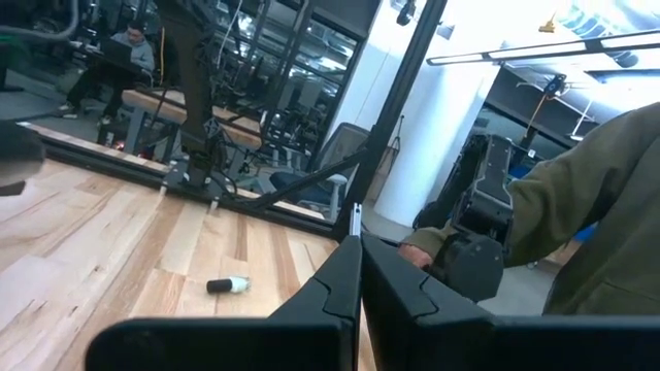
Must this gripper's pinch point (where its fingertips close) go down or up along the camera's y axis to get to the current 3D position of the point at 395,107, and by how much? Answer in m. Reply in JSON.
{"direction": "up", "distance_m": 0.206}

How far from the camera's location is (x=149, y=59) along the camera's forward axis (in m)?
3.364

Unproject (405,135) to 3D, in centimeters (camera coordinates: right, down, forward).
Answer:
(83.9, -61.1, 382.3)

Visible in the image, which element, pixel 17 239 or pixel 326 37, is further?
pixel 326 37

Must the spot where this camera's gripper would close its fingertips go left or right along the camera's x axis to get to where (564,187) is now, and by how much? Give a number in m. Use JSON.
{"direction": "right", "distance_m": 0.322}

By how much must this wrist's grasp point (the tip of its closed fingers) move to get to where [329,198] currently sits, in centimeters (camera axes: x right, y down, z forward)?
(-3.1, 5.0, 234.9)

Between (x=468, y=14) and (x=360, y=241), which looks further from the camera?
(x=468, y=14)

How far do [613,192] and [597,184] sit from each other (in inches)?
0.96

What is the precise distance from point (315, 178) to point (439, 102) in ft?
10.948

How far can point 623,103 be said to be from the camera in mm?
3620

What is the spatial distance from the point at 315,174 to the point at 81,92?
3786 millimetres

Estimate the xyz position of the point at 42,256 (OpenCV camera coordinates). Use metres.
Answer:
(-0.343, 0.080, 0.391)

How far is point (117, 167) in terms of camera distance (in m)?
0.691

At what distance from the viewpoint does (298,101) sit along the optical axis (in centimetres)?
360.9

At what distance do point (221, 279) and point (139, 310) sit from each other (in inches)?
4.38

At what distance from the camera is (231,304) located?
444 millimetres

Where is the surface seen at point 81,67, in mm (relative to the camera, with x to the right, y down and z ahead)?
(-2589, -1257, 3414)

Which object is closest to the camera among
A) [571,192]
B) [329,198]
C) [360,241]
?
[360,241]

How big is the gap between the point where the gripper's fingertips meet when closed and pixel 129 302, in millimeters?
376

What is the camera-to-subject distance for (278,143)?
2.819m

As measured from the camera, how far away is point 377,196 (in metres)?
3.942

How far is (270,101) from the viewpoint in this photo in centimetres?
342.4

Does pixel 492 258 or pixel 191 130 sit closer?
pixel 492 258

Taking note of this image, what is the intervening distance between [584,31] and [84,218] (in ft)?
11.801

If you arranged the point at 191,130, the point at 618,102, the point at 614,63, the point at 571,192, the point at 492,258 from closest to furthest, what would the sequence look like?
the point at 492,258 < the point at 571,192 < the point at 191,130 < the point at 614,63 < the point at 618,102

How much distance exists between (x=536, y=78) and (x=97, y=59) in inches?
192.50

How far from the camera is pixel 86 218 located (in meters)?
0.496
